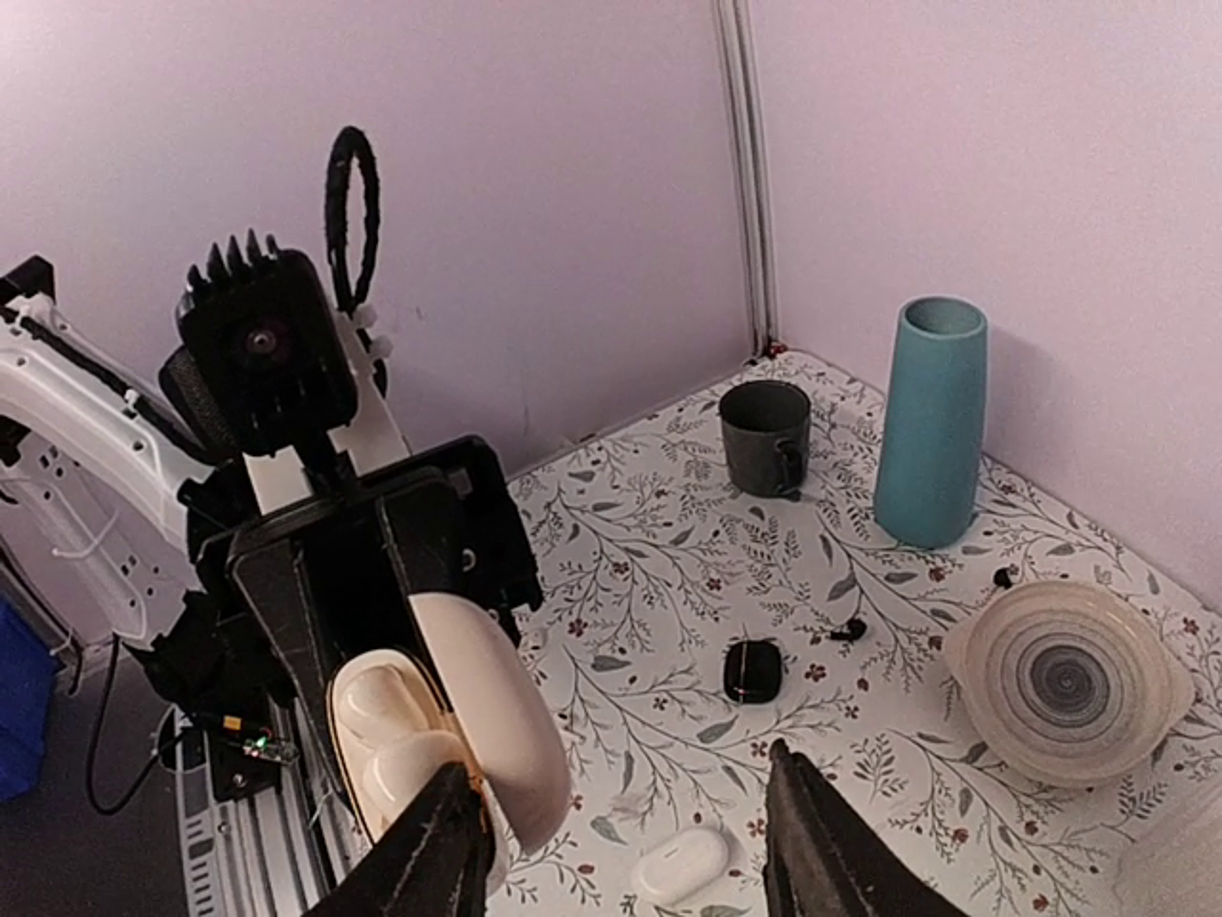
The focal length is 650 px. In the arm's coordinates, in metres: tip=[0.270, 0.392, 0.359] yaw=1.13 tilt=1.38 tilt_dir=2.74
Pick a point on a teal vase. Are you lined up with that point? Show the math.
Teal vase: pixel (940, 363)
Spot straight below the gripper: below the image
Gap right in the image ~ 0.220 m
Gap up in the image ~ 0.349 m
Image right, in the arm's axes = (cos(yaw), sin(yaw)) = (cos(1.13), sin(1.13)) = (0.427, 0.904)
Image up, in the arm's axes = (-sin(yaw), cos(yaw)) = (-0.904, 0.427)
Move = gap right * image right + gap up * image up = 0.220 * (0.427, 0.904) + 0.349 * (-0.904, 0.427) = (-0.222, 0.348) m
New position = tip + move = (0.270, 0.392) + (-0.222, 0.348) = (0.048, 0.740) m
Length of the move = sqrt((-0.222)**2 + 0.348**2) = 0.413 m
Lined up (within 0.02 m)? 0.413 >= 0.02, so no
